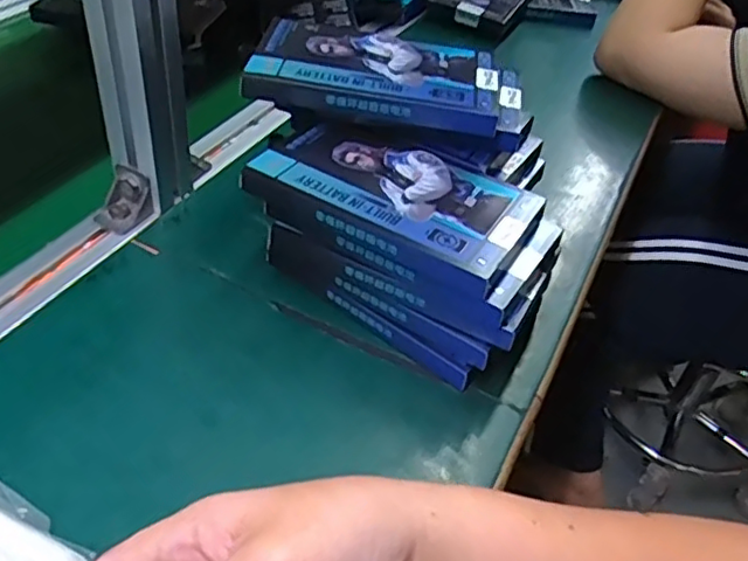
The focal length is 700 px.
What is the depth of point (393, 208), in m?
0.43
